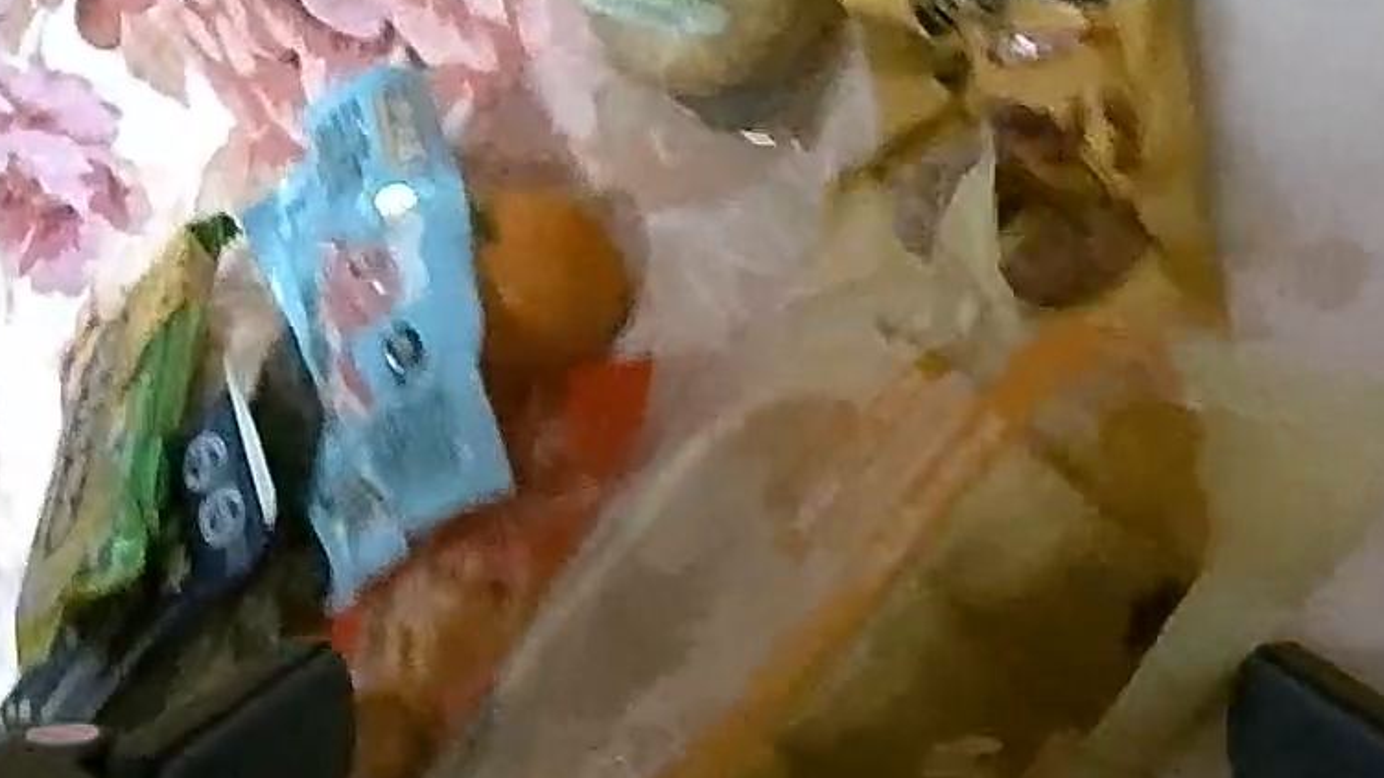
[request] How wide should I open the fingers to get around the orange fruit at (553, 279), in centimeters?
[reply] About 2.6 cm
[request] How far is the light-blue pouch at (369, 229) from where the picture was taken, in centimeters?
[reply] About 23.1 cm
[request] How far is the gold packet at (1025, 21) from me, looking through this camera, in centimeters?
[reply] About 19.7 cm
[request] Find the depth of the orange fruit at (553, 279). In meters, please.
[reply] About 0.226 m
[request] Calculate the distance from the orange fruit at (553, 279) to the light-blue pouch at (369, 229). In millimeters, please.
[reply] About 36 mm
